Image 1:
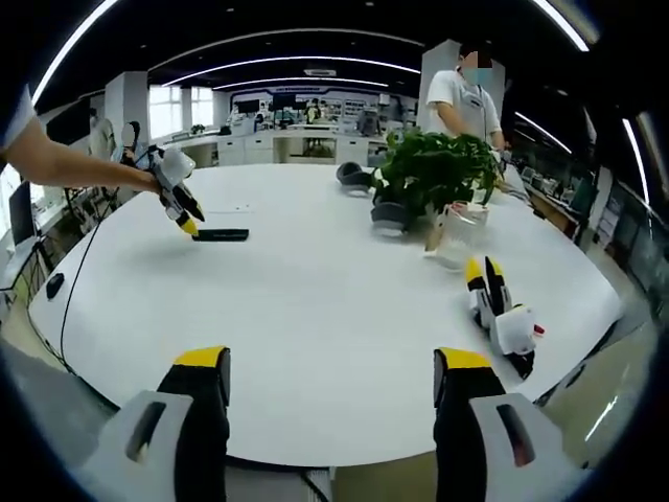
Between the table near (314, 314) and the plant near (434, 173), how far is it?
The distance of the plant near (434, 173) from the table near (314, 314) is about 427 millimetres.
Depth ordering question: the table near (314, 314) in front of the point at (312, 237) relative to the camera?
yes
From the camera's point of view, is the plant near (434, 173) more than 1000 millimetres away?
no
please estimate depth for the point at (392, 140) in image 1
Seen from the camera, the point at (392, 140) in image 1 lies at a depth of 535 millimetres.
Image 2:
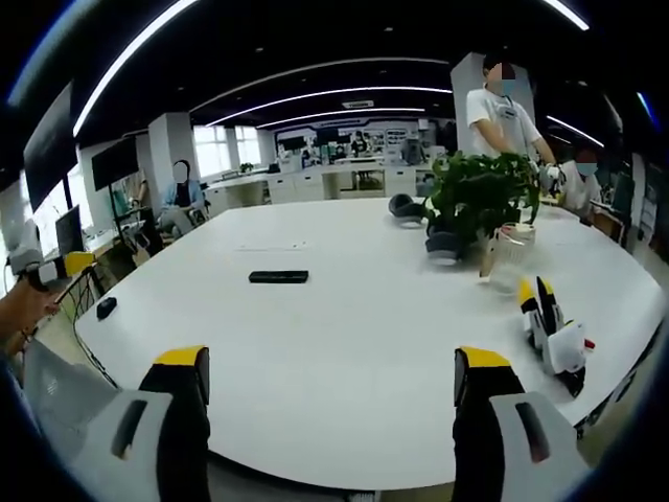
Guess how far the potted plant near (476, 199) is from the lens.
The range from the camera to the potted plant near (476, 199) is 448 millimetres.
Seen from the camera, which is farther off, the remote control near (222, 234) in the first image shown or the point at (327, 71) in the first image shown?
Of the remote control near (222, 234) in the first image shown and the point at (327, 71) in the first image shown, the one sitting further away is the point at (327, 71) in the first image shown.
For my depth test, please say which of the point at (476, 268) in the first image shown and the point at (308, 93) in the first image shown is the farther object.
Of the point at (476, 268) in the first image shown and the point at (308, 93) in the first image shown, the more remote from the camera is the point at (308, 93) in the first image shown.
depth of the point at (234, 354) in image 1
The point at (234, 354) in image 1 lies at roughly 258 millimetres from the camera.
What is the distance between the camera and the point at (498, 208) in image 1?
The depth of the point at (498, 208) in image 1 is 838 millimetres.
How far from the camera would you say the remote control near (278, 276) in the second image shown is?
The remote control near (278, 276) in the second image shown is at a depth of 516 millimetres.
